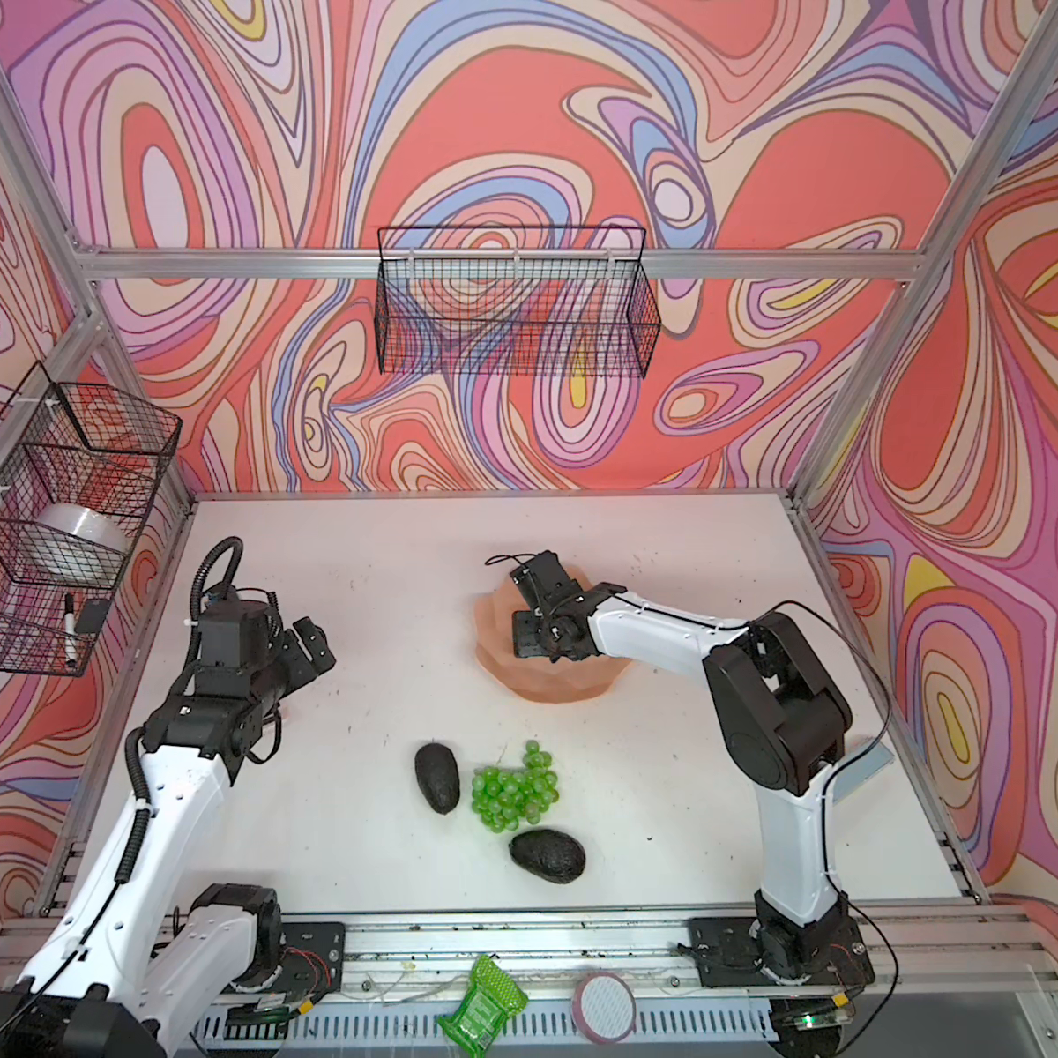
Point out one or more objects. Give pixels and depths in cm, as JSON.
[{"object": "dark avocado upright", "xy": [437, 773], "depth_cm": 84.0}, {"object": "dark avocado lying front", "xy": [554, 856], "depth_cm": 77.4}, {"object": "green fake grape bunch", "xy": [504, 800], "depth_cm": 80.5}, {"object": "pink faceted fruit bowl", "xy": [541, 678], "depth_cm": 99.1}, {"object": "white tape roll", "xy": [91, 532], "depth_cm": 73.7}, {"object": "round white pink disc", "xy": [606, 1007], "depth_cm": 67.3}]
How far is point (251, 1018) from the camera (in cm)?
71.1
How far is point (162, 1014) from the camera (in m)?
0.472
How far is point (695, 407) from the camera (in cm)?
114.6
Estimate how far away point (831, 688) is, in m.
0.560
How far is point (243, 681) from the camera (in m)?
0.596
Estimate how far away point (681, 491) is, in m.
1.287
